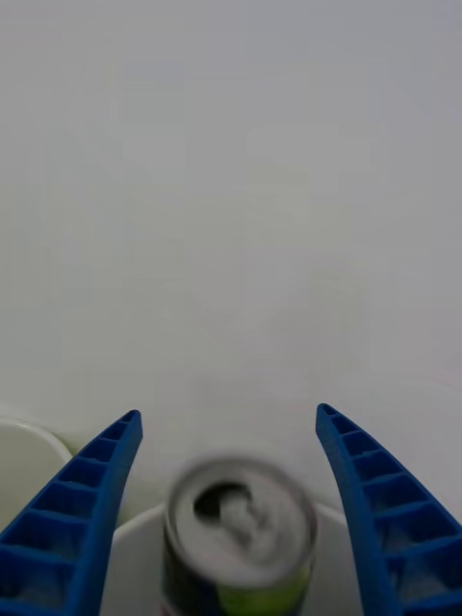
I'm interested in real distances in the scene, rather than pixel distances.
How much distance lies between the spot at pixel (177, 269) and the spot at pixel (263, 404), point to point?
It comes to 9.5 centimetres.
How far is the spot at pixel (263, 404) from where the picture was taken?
Roughly 22.8 centimetres from the viewpoint.
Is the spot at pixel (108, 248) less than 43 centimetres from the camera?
yes
